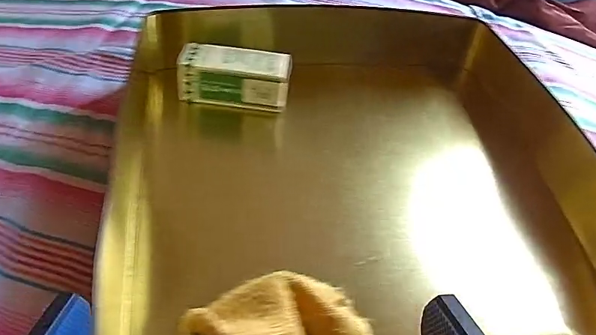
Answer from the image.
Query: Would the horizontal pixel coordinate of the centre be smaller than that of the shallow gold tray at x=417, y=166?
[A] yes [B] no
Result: [A]
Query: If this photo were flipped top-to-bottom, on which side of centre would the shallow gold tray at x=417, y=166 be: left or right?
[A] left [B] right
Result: [B]
